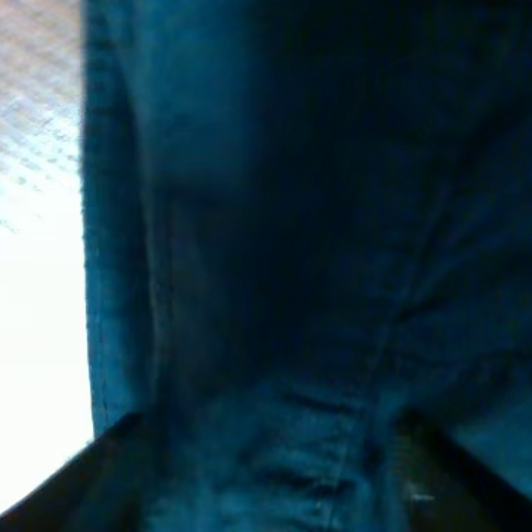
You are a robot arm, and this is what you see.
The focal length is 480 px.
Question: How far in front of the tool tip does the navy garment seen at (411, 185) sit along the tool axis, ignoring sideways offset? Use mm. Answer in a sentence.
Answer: That'd be 17 millimeters.

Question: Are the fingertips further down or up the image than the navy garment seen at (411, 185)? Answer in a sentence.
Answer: In the image, the fingertips appear further down.

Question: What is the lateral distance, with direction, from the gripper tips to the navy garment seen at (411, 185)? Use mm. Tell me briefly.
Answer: 27 millimeters right or so.

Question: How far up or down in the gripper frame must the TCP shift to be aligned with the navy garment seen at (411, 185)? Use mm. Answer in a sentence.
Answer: Offset is 46 millimeters up.

